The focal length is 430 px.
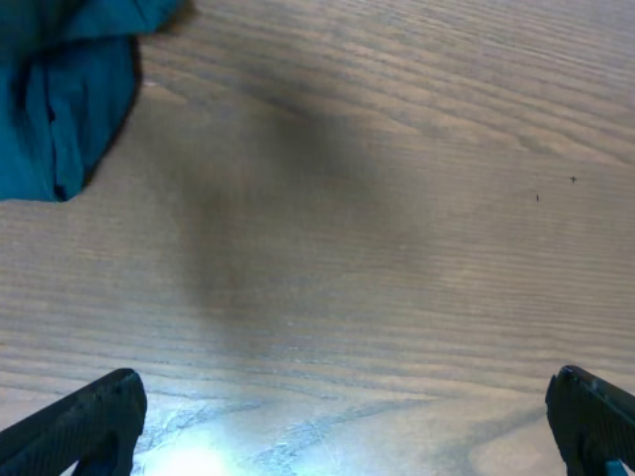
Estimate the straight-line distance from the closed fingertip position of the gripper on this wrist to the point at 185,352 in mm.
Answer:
182

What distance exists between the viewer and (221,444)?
249mm

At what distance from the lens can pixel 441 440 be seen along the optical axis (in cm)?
26.9

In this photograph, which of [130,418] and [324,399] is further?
[324,399]

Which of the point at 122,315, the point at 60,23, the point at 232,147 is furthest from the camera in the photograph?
the point at 232,147

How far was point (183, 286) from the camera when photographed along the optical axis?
26.1 cm

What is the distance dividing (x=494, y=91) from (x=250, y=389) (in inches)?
10.85

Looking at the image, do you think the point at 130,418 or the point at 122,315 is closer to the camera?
the point at 130,418

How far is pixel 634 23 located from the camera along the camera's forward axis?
360mm

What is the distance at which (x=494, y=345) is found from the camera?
28.6 cm

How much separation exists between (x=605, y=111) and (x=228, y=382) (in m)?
0.356

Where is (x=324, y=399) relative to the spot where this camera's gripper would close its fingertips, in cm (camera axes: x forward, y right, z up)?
(16.7, -0.1, -6.5)

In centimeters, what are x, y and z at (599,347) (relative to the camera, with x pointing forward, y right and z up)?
(29.9, 20.8, -8.0)

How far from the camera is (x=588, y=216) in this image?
1.039 feet

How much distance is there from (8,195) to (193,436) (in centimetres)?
16.2

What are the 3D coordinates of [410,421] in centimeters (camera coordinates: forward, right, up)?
(26.8, 5.9, -11.7)

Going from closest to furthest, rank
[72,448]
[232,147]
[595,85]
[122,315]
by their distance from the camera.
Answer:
[72,448]
[122,315]
[232,147]
[595,85]

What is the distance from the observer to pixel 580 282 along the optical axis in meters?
0.305

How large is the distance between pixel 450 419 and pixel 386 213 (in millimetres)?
142

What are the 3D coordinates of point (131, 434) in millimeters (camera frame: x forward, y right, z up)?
(93, -39, -42)

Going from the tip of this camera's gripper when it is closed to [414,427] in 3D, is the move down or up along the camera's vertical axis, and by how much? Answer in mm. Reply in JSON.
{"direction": "down", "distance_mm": 87}

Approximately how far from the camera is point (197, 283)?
26.3 centimetres

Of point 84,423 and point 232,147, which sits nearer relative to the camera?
point 84,423

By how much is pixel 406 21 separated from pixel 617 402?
31.5 cm

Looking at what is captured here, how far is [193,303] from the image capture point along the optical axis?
260 mm

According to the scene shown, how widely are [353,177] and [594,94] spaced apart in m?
0.224

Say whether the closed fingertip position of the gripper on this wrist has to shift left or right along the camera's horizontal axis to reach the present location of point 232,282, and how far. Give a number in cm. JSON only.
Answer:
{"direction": "left", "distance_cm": 5.7}
